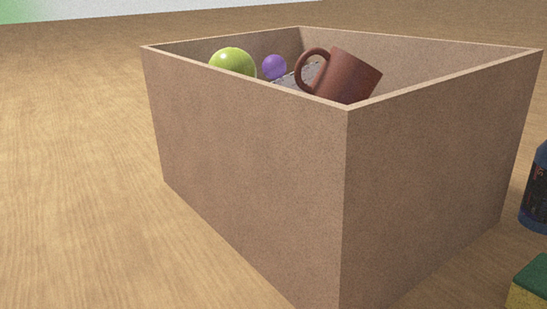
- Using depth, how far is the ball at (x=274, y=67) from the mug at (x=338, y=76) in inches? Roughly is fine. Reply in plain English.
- Around 6 inches.
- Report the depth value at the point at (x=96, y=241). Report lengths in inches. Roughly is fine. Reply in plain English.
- Somewhere near 19 inches.
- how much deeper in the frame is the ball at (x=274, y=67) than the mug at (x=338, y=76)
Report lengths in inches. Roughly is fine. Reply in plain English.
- Roughly 5 inches farther from the camera.
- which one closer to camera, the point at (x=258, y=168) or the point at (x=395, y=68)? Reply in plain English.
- Closer: the point at (x=258, y=168)
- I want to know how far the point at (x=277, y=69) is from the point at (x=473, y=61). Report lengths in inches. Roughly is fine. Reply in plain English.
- Straight line: 11 inches.
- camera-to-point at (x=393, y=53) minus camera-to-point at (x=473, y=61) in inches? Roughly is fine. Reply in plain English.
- 3 inches more distance.
